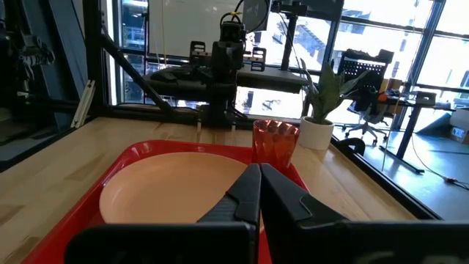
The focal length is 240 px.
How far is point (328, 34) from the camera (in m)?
3.46
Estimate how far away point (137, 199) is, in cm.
36.6
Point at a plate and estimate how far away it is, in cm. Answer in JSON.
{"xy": [168, 188], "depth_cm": 40.9}
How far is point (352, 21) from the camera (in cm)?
348.9
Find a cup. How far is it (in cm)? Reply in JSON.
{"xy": [275, 134], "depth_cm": 44.0}
